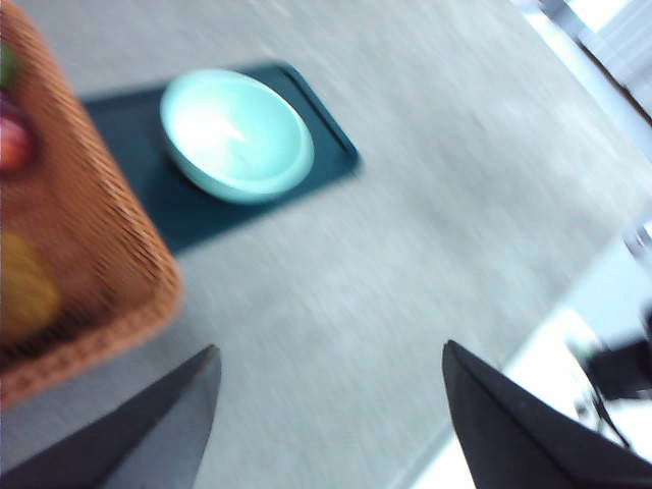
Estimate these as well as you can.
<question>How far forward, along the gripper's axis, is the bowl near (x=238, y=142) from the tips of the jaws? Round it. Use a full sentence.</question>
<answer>Looking down the gripper's axis, the fingertips are behind the bowl by 14 inches.</answer>
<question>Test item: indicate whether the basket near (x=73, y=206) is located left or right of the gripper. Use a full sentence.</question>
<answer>Horizontally, the basket is offset from the gripper to the left.</answer>
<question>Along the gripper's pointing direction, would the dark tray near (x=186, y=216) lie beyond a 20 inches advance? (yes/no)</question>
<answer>no</answer>
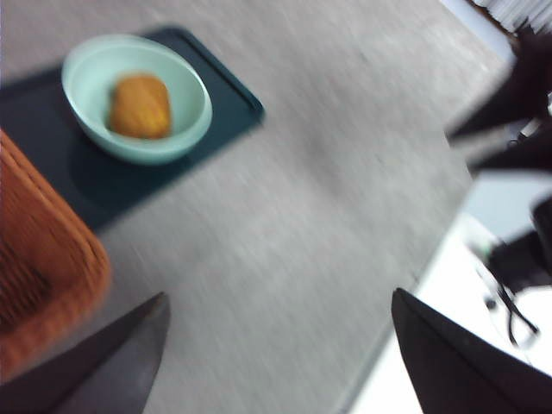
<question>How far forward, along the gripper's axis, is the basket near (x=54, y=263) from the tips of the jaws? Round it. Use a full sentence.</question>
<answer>Looking down the gripper's axis, the fingertips are behind the basket by 6 inches.</answer>
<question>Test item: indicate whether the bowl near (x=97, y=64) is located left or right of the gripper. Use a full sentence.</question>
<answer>Horizontally, the bowl is offset from the gripper to the left.</answer>
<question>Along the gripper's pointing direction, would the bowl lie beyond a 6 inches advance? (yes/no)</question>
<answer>yes</answer>
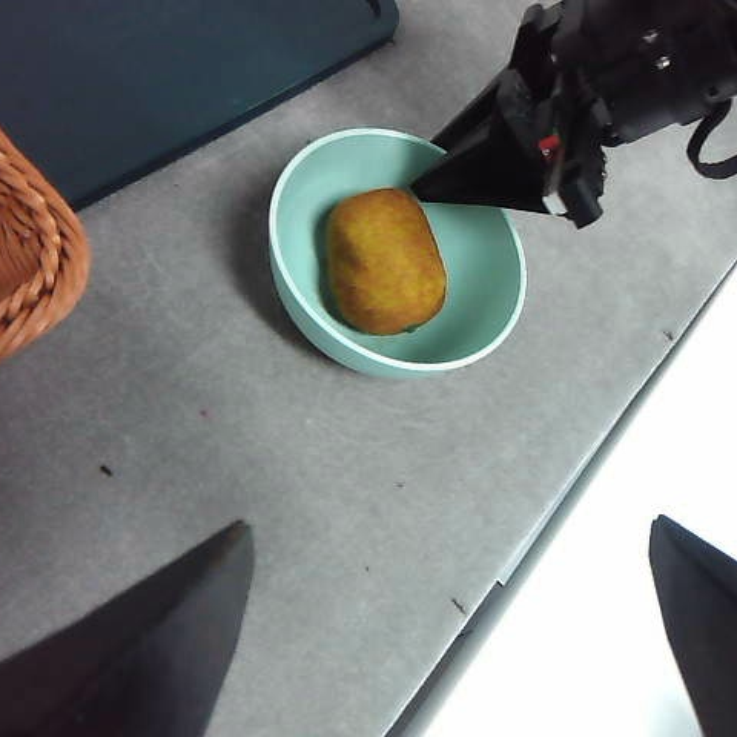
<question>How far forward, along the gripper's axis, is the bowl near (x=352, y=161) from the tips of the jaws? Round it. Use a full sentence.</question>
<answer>Looking down the gripper's axis, the fingertips are behind the bowl by 9 inches.</answer>
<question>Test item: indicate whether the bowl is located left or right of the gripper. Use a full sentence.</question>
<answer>Horizontally, the bowl is offset from the gripper to the left.</answer>
